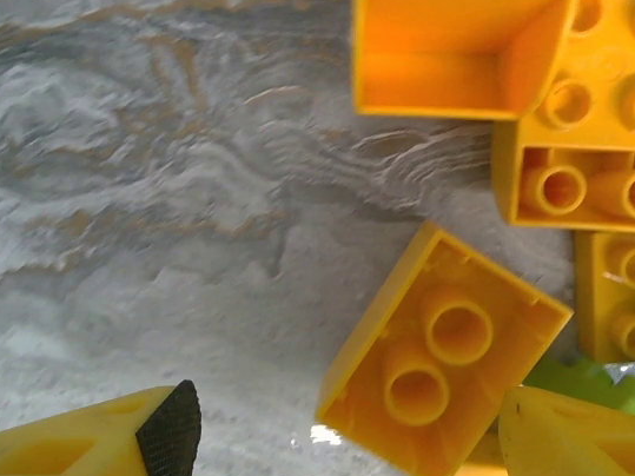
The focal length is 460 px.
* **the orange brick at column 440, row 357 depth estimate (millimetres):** 94
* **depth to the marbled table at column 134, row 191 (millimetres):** 118
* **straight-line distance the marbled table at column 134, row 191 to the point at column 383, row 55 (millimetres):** 69
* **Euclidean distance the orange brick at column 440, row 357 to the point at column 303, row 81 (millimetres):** 70
